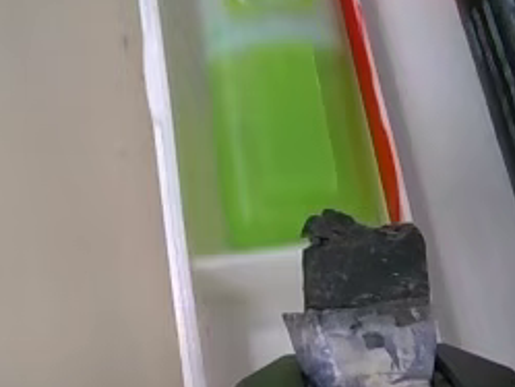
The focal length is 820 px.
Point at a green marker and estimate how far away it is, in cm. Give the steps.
Pixel: (286, 106)
Opposite edges: (204, 30), (335, 11)
Apparent span = sqrt((335 - 204)^2 + (30 - 11)^2) = 132 px
Physical span: about 2.4 cm
Depth = focal length * physical span / apparent span = 820 * 2.4 / 132 = 14.9 cm
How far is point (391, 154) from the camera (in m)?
0.146
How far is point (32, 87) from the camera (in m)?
0.166
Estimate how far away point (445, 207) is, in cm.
15.3
